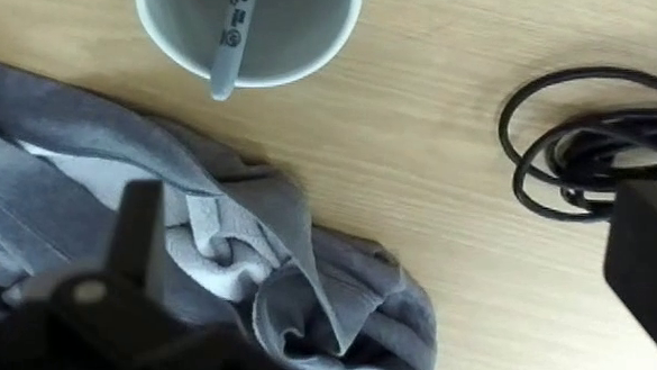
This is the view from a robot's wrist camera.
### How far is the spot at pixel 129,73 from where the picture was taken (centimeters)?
46.4 centimeters.

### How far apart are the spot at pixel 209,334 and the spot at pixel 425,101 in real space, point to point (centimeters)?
40.2 centimeters.

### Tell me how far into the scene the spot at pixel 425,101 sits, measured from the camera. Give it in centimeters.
48.9 centimeters.

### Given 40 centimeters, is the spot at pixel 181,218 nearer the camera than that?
No.

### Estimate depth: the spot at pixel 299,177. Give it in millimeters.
528 millimeters.

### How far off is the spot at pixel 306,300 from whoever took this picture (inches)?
21.2 inches.

